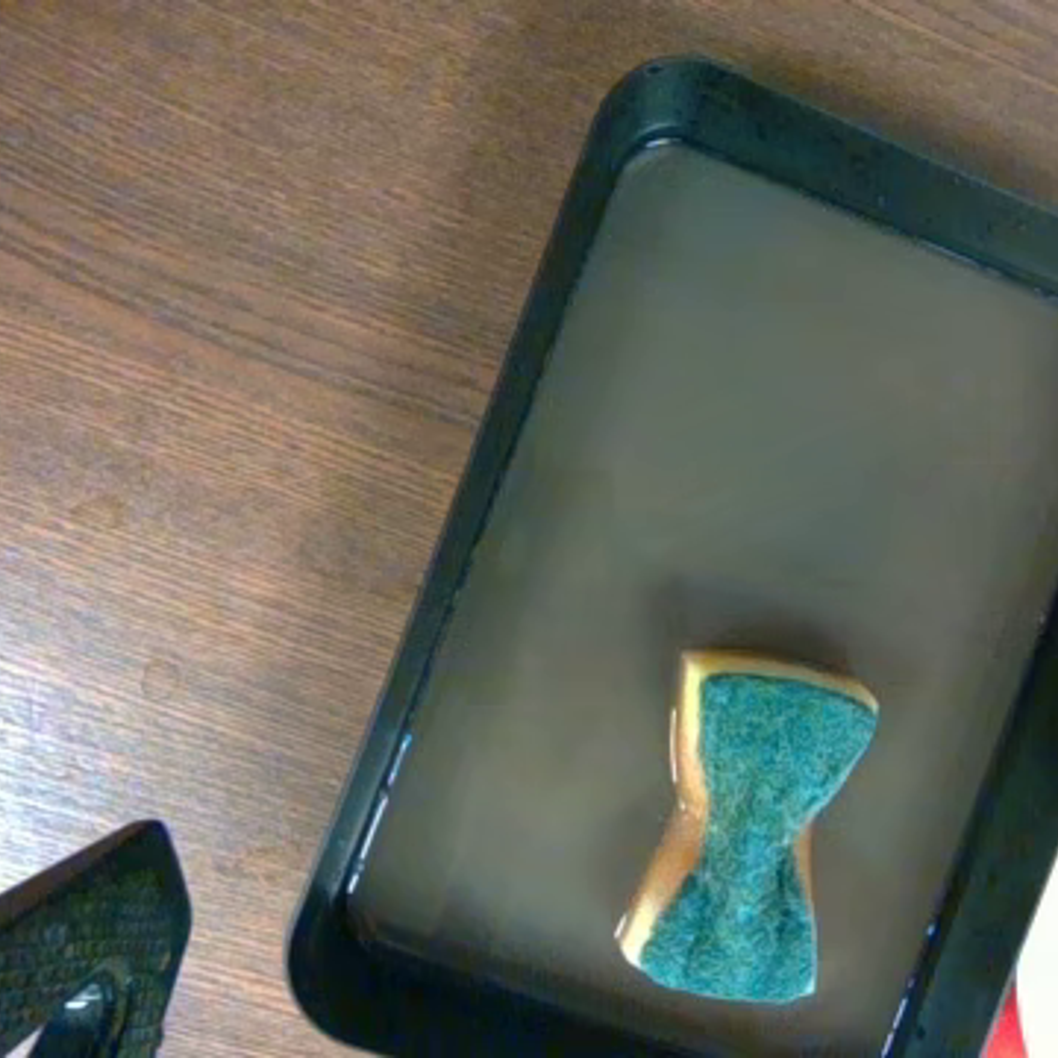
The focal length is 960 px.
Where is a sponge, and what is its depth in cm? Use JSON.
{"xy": [771, 721], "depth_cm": 26.3}
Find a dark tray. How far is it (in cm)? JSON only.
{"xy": [865, 386], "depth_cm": 29.1}
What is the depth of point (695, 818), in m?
0.27
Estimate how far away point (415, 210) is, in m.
0.28
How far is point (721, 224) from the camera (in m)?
0.28
